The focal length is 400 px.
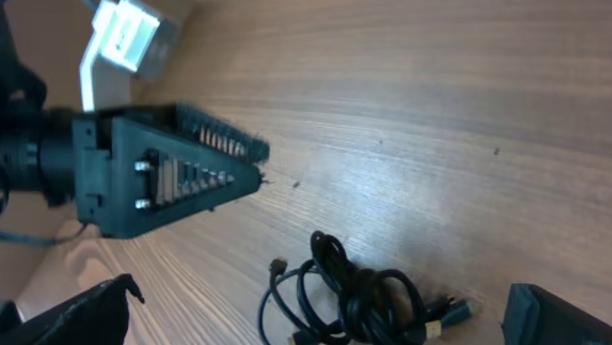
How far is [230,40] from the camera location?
0.78 m

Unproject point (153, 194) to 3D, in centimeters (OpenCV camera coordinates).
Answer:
(-8.4, 1.2, 22.5)

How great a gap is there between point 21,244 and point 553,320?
3.391 ft

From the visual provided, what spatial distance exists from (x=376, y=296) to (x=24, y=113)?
0.27m

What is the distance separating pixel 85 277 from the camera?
2.433 ft

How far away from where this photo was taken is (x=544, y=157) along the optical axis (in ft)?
1.09

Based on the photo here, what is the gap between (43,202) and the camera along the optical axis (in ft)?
2.90

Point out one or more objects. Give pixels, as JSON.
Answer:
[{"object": "cables", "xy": [351, 303]}]

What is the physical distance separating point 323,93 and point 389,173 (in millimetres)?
177

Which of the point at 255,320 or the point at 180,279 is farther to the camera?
the point at 180,279

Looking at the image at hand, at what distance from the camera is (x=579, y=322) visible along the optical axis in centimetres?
7.1

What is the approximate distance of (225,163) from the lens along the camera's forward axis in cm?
22.6

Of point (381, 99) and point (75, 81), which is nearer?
point (381, 99)

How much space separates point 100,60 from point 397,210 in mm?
288

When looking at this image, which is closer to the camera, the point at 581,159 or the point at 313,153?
the point at 581,159

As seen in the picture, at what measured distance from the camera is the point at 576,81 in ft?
1.11

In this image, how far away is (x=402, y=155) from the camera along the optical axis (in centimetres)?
42.3

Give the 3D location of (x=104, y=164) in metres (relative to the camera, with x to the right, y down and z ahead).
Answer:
(-0.109, -0.005, 0.220)
